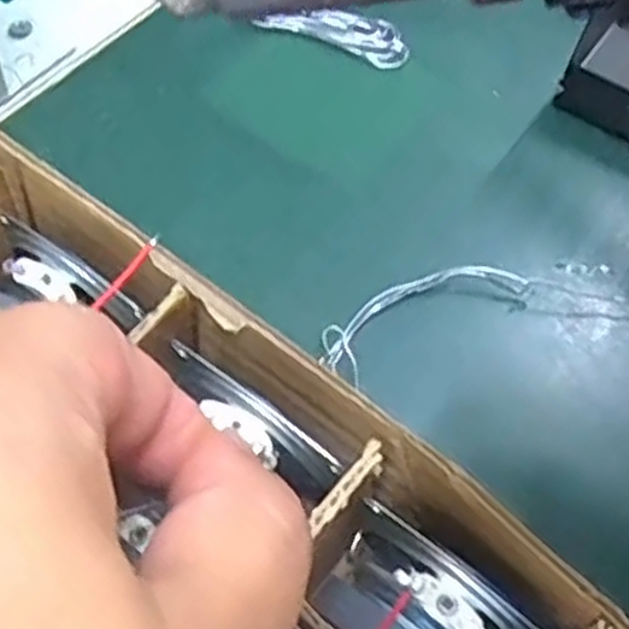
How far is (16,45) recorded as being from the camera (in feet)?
0.994

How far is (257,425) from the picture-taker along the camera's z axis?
0.176 m

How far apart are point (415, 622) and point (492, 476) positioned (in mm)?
116

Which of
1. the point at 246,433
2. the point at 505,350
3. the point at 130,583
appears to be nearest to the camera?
the point at 130,583

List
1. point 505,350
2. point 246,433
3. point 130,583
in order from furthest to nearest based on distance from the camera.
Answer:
point 505,350 → point 246,433 → point 130,583

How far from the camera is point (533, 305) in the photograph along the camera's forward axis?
268mm

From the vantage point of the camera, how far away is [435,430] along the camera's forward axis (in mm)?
276

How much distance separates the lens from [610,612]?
15.7 centimetres

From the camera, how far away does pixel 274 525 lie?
0.443ft

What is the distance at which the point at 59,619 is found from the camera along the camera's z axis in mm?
88

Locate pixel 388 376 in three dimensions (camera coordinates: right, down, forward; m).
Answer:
(0.024, 0.020, 0.278)

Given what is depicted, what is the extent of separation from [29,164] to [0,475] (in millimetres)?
129

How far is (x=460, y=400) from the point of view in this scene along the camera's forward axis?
0.275 metres

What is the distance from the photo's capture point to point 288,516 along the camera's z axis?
0.139 meters

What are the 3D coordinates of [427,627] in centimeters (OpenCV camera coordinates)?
(2.2, 6.1, 16.3)

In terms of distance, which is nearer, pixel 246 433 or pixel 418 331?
pixel 246 433

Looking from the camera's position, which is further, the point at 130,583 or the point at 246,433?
the point at 246,433

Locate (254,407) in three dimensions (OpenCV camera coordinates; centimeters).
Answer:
(-1.2, 1.9, 17.7)

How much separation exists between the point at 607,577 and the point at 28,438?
21.3cm

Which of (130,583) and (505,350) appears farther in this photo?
(505,350)

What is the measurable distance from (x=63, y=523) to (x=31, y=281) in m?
0.110

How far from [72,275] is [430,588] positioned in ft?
0.337
